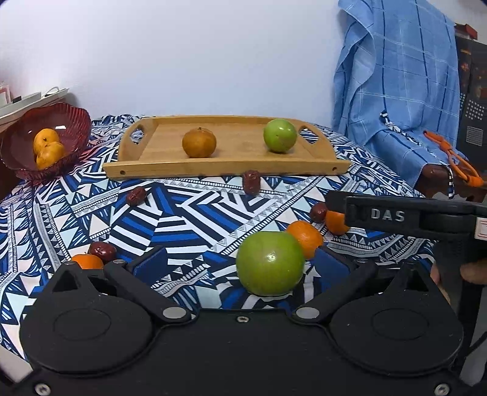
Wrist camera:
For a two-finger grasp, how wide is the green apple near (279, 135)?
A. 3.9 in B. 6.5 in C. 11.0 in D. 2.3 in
D. 2.3 in

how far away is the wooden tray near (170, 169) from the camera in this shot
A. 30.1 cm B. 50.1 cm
A. 30.1 cm

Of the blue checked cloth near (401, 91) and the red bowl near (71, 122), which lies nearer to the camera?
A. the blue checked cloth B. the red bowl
B. the red bowl

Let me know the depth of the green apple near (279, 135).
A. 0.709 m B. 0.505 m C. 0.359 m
C. 0.359 m

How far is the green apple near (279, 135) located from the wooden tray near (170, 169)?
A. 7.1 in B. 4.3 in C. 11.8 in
A. 7.1 in

